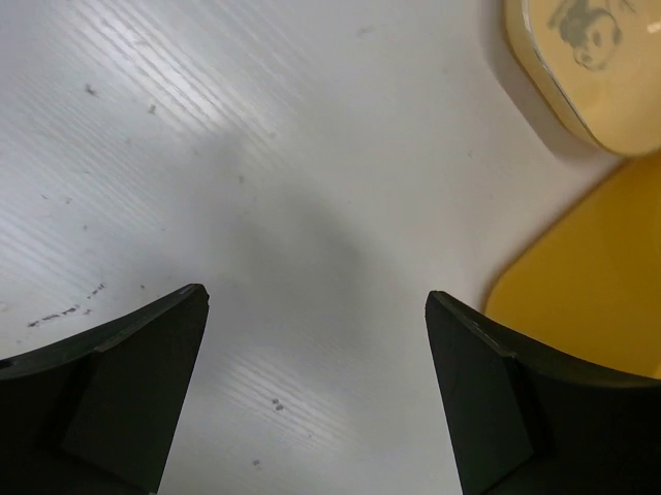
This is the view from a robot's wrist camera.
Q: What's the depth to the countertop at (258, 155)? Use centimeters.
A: 20.2 centimeters
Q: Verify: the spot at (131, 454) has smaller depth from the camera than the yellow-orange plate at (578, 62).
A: yep
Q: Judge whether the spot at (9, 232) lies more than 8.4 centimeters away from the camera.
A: yep
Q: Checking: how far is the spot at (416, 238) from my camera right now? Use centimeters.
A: 23.7 centimeters
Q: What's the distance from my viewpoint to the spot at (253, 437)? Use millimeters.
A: 240 millimeters
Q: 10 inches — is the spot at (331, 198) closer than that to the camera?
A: yep
